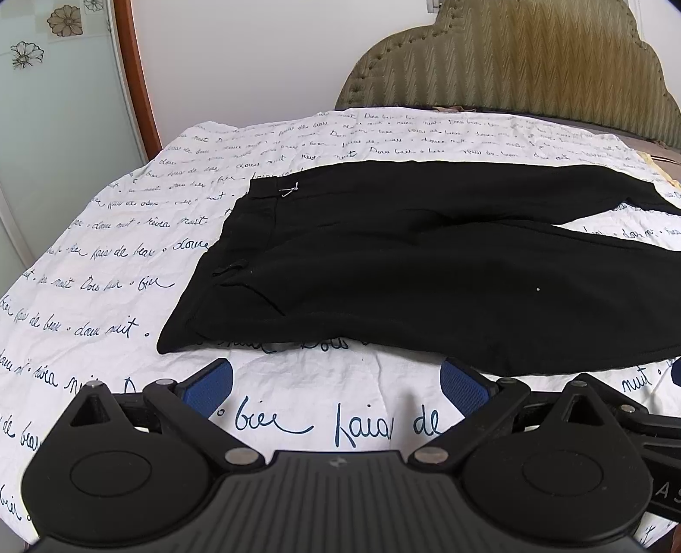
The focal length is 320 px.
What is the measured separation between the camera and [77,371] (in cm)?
20.3

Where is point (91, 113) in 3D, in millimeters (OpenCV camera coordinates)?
(-821, -547, 727)

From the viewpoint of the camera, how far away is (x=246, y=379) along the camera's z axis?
21.0 cm

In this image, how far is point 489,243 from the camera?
0.930 feet

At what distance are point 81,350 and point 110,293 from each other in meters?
0.081

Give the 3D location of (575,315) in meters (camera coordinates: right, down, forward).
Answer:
(0.184, 0.030, 0.203)

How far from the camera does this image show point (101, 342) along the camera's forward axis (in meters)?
0.232

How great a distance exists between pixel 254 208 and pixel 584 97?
153.7 centimetres

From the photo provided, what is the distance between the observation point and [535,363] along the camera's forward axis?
0.192 metres

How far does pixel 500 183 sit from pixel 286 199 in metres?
0.280

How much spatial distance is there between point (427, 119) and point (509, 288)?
58.8cm

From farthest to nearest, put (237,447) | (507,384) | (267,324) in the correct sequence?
(267,324), (507,384), (237,447)

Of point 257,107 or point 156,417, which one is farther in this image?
point 257,107

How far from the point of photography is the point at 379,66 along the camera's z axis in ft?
3.161

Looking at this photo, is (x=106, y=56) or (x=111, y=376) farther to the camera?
(x=106, y=56)

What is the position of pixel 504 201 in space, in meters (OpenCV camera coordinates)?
(0.196, -0.090, 0.345)

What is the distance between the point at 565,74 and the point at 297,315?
1.519 metres

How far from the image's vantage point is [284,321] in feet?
0.727

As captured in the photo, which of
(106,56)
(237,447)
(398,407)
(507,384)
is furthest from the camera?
(106,56)

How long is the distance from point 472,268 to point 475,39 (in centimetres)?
114.8

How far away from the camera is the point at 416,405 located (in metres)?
0.188

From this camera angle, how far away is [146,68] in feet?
3.060

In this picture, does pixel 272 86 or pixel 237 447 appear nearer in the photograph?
pixel 237 447
